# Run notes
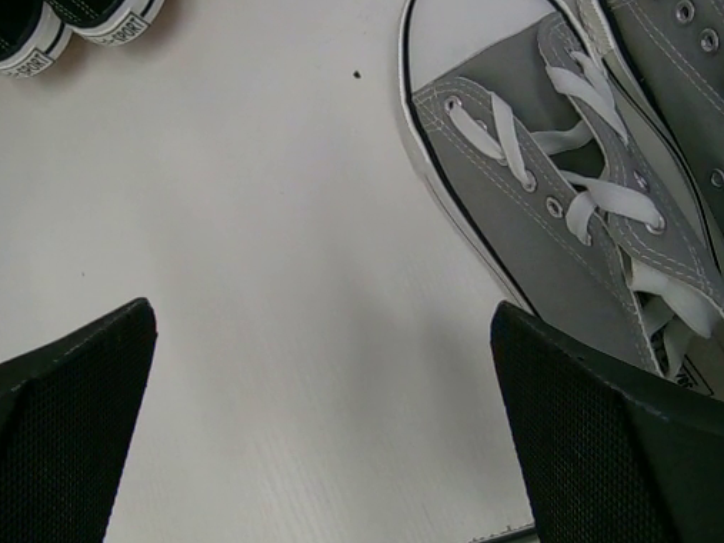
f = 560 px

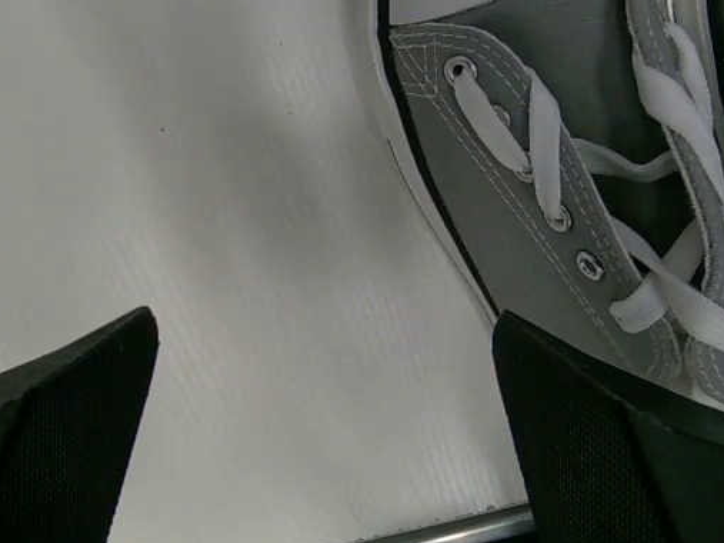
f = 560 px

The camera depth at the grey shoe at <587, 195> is 147 mm.
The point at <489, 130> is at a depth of 153 mm.
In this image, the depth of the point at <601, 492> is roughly 91 mm.
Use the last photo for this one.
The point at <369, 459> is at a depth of 245 mm.
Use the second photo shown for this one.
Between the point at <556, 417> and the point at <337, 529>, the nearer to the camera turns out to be the point at <556, 417>.
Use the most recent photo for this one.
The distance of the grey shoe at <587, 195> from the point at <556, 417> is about 65 mm.
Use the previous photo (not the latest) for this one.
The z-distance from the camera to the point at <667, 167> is 256 mm.
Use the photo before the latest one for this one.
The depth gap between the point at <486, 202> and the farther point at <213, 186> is 74 mm.
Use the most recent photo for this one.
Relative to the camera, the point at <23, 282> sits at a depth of 218 mm.
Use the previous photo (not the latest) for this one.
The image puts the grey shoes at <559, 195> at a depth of 211 mm.
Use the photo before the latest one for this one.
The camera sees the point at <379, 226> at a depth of 292 mm.
